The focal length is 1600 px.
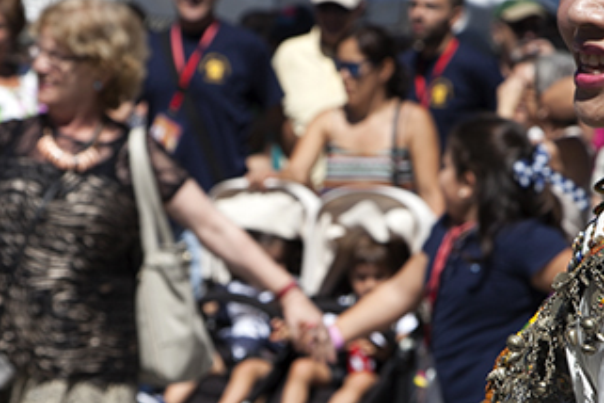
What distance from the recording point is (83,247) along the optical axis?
4871 millimetres

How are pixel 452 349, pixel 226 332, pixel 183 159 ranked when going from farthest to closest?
pixel 183 159, pixel 226 332, pixel 452 349

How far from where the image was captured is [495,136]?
4814 millimetres

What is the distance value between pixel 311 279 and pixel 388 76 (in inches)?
52.0

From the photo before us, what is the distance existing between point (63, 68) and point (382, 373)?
2798 mm

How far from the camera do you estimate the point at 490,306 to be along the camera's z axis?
463 centimetres

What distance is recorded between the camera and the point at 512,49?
33.8ft

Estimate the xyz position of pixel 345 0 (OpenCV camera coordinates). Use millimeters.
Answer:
(269, -1238, 9954)

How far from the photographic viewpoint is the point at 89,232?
16.0ft

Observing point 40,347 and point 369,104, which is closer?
point 40,347

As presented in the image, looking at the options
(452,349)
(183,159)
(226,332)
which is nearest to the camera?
(452,349)

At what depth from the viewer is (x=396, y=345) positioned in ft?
23.9

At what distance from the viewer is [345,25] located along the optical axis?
33.0 ft

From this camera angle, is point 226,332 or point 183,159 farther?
point 183,159

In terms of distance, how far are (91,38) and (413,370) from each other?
9.53ft

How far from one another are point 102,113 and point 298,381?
268 centimetres

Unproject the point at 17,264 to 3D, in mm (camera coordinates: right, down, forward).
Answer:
(-865, 193, 4886)

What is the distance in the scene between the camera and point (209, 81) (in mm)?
9393

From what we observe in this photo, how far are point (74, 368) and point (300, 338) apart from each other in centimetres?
73

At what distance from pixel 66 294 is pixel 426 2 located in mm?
4927

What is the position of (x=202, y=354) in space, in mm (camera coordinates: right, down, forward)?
(-317, 488, 5067)

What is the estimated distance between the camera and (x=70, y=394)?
4869mm

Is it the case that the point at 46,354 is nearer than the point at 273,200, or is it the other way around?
the point at 46,354
